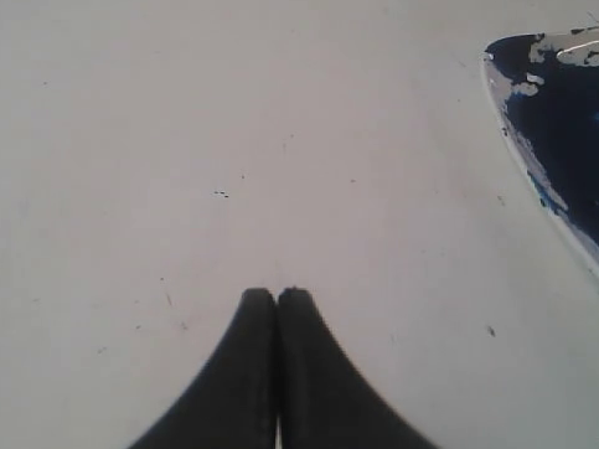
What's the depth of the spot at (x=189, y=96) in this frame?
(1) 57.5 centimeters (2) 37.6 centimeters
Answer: 2
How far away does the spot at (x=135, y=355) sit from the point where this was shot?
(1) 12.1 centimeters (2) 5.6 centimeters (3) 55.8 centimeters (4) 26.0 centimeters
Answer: 4
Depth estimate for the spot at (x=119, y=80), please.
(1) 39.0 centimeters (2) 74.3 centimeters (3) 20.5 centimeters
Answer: 1
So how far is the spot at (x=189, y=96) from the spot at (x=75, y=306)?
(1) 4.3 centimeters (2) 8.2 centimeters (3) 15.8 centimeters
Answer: 3
